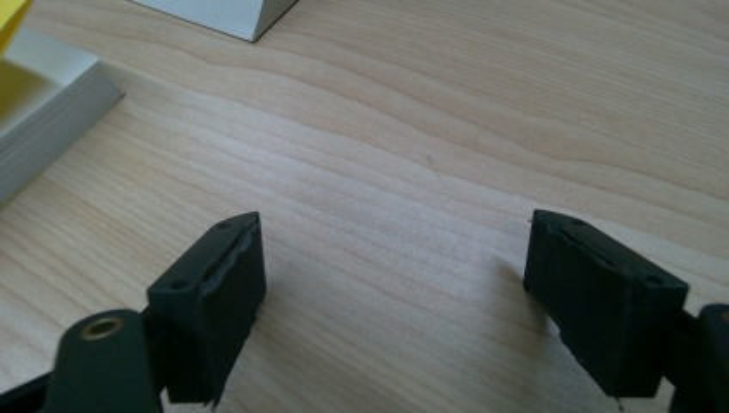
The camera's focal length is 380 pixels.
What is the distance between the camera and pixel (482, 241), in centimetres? approx. 11.1 centimetres
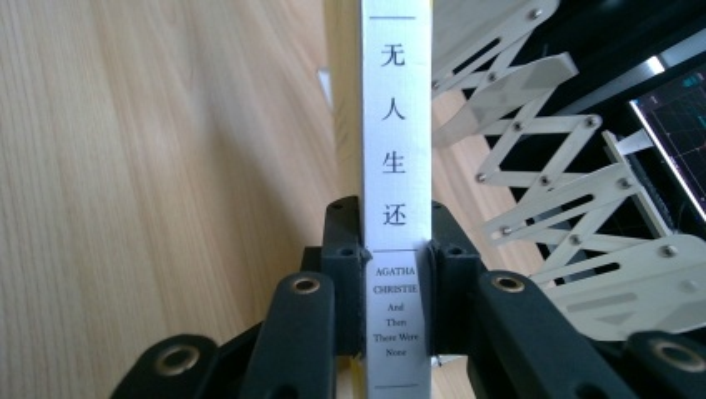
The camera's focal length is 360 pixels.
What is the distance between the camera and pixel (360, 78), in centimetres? approx. 7.7 centimetres
